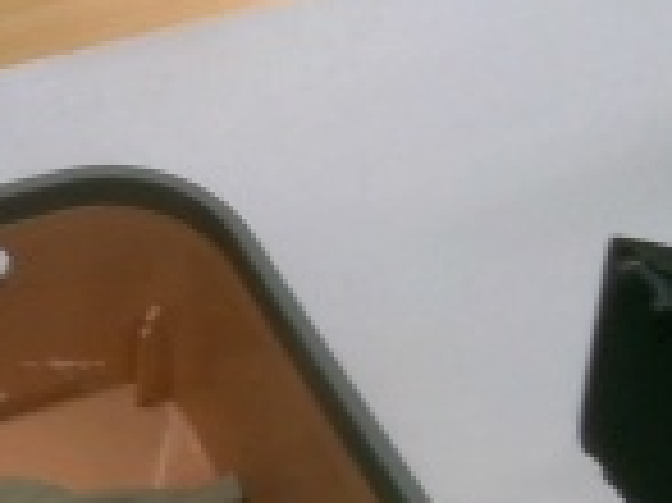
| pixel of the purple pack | Not in the image |
| distance from camera to the spot at <637, 84> | 46 centimetres |
| point-to-point distance the spot at <345, 441>–the spot at <157, 372> | 9 centimetres |
| 3D distance between the spot at <89, 29> and the basket at <84, 185> | 24 centimetres |
